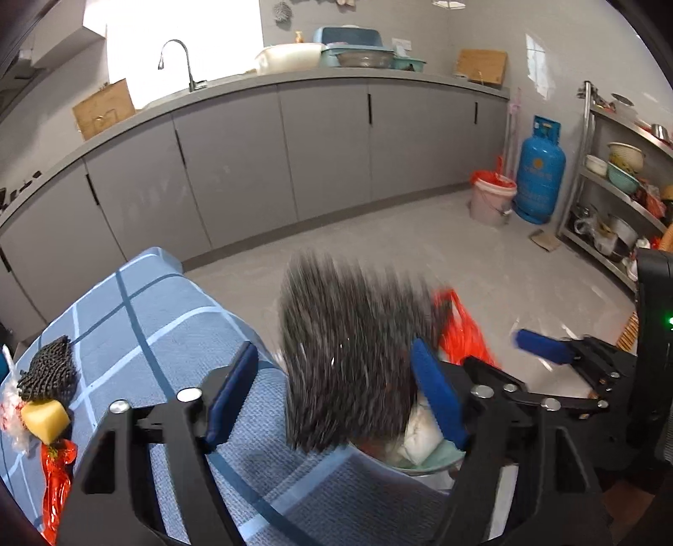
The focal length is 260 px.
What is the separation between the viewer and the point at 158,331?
0.760 ft

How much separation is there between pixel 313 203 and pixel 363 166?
30.4 cm

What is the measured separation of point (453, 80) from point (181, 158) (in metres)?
1.420

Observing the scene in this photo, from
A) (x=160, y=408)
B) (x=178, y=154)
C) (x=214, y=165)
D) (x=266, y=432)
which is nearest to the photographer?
(x=160, y=408)

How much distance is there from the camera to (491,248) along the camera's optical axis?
1.100 metres

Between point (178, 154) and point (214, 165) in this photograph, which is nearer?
point (178, 154)

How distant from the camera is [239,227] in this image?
3.617ft

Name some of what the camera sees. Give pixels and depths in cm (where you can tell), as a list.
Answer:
- red wrapper (56,483)
- black foam mesh sleeve (349,360)
- round pale-green trash bin (433,460)
- blue checked tablecloth (176,319): 24.6 cm
- yellow sponge (46,419)

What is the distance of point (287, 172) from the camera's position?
41.18 inches

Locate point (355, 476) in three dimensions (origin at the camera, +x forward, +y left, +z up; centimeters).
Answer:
(12.7, -1.4, -12.5)

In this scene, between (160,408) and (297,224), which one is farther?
(297,224)

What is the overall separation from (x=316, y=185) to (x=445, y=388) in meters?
1.166

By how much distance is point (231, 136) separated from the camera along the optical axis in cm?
85.2

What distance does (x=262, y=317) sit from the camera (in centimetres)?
89.6

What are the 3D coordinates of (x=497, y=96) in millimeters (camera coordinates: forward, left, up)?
(1186, -1118, 1227)

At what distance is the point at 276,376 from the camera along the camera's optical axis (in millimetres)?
205

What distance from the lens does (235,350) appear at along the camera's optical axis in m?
0.218

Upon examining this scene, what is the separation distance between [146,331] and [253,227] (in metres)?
0.958
